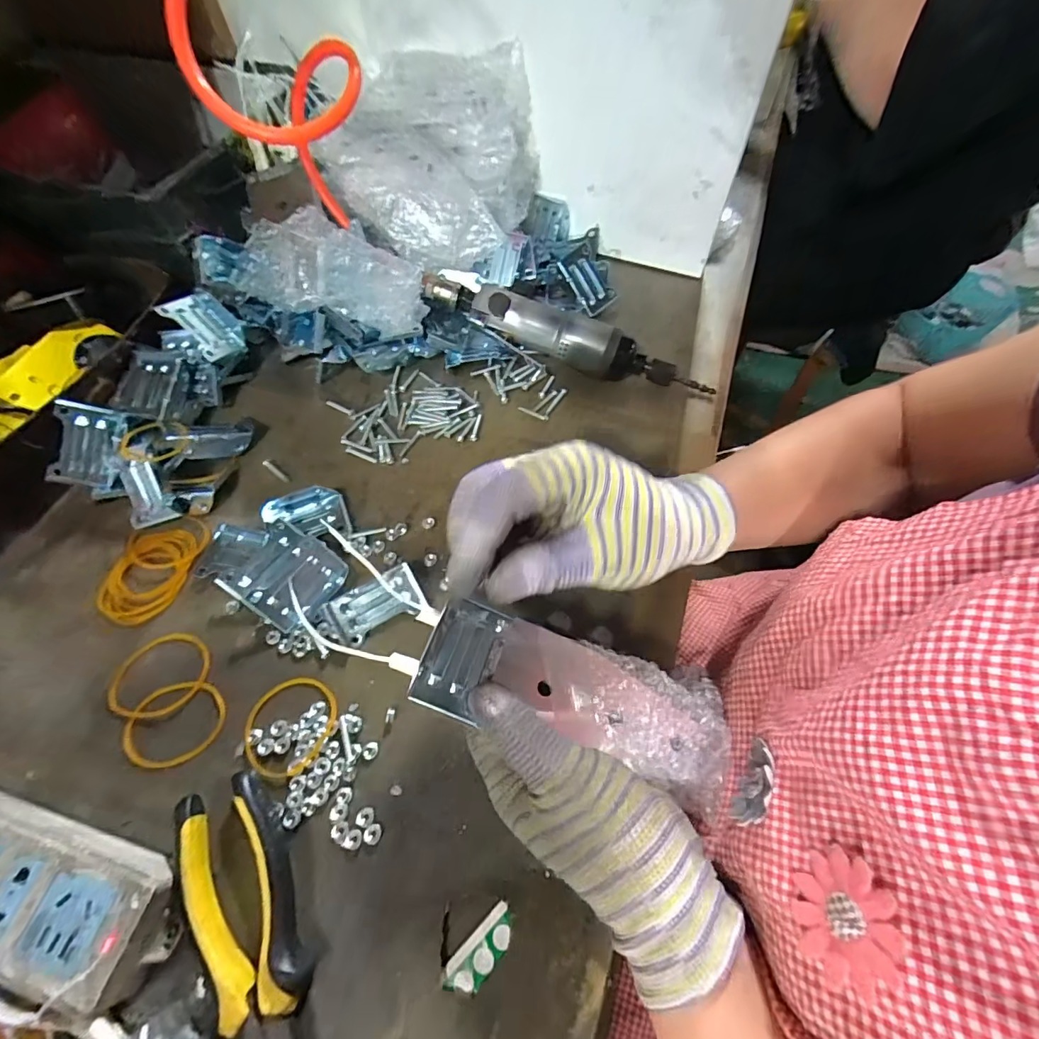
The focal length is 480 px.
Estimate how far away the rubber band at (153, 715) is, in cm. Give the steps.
Edge pixels: (123, 721), (226, 721)
True size parallel to the image plane ≈ 6.2 cm
Size in pixels = 226 - 123 = 103 px
Distance from the camera = focal length · true size / size in pixels = 480 · 6.2 / 103 = 28.9 cm
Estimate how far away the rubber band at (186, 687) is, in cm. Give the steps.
Edge pixels: (117, 717), (201, 640)
True size parallel to the image plane ≈ 7.3 cm
Size in pixels = √((201 - 117)² + (717 - 640)²) = 114 px
Distance from the camera = focal length · true size / size in pixels = 480 · 7.3 / 114 = 30.7 cm
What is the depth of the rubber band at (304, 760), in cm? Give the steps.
Edge pixels: (286, 680), (286, 781)
True size parallel to the image plane ≈ 6.2 cm
Size in pixels = 781 - 680 = 101 px
Distance from the camera = focal length · true size / size in pixels = 480 · 6.2 / 101 = 29.5 cm
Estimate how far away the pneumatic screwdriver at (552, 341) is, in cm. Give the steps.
Edge pixels: (422, 280), (714, 396)
True size parallel to the image plane ≈ 26.8 cm
Size in pixels = √((714 - 422)² + (396 - 280)²) = 314 px
Distance from the camera = focal length · true size / size in pixels = 480 · 26.8 / 314 = 41.0 cm
